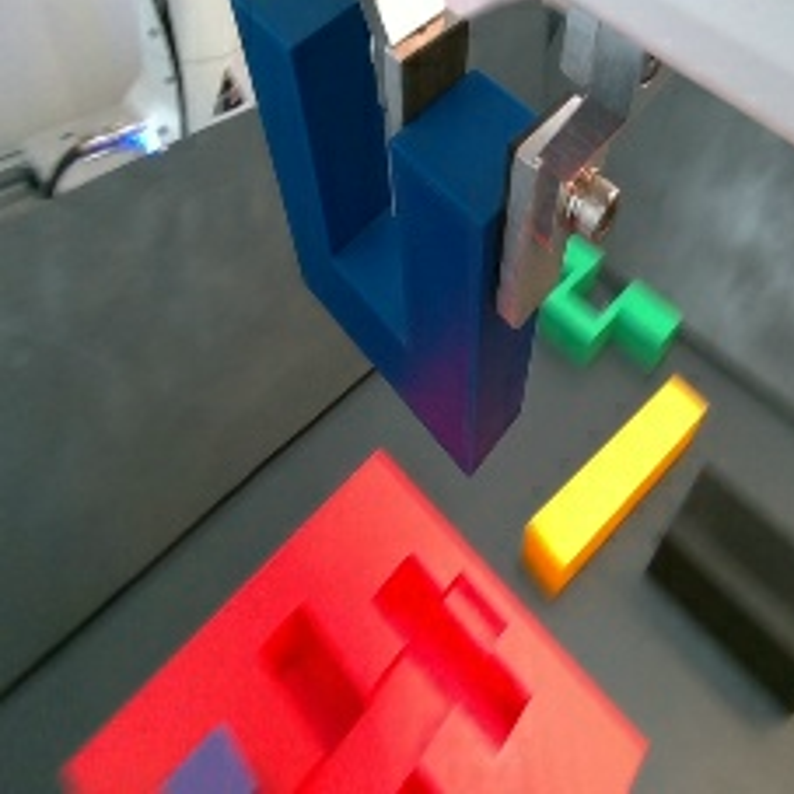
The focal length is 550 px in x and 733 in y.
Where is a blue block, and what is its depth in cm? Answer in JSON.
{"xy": [414, 285], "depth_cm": 15.8}
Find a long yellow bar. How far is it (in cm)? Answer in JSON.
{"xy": [585, 512], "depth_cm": 42.8}
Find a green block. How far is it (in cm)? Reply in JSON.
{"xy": [641, 323], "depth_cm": 57.0}
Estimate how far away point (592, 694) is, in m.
0.336
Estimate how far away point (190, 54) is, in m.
0.528
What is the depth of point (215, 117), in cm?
56.8
